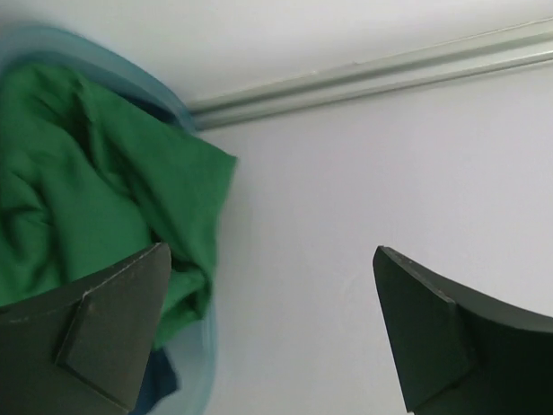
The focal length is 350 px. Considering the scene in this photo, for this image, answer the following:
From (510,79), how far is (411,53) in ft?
0.32

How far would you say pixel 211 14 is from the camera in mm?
276

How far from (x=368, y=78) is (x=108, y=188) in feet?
0.88

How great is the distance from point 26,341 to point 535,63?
0.42 m

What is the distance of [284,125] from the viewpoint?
408mm

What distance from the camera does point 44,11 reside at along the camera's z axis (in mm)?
251

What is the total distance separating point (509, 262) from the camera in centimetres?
32.3

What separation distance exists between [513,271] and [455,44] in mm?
220

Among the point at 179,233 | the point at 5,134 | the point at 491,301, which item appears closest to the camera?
the point at 491,301

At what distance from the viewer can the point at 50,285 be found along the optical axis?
223mm

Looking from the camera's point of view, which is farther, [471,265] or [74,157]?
[471,265]

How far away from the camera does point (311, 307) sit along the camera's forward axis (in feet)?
1.25

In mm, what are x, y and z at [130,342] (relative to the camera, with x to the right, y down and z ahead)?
(-45, 42, 109)

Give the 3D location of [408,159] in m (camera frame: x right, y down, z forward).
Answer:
(0.136, -0.049, 0.360)

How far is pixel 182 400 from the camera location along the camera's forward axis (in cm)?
37.2

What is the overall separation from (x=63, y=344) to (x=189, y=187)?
0.833ft

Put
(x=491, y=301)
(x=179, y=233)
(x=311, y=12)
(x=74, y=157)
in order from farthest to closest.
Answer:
1. (x=179, y=233)
2. (x=311, y=12)
3. (x=74, y=157)
4. (x=491, y=301)

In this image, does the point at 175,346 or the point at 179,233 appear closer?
the point at 179,233

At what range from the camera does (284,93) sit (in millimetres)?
391

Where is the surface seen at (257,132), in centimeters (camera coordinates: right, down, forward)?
(-2.3, -8.9, 41.8)

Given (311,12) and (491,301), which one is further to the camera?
(311,12)

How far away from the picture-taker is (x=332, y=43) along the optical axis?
1.072ft

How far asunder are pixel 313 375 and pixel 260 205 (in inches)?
7.71
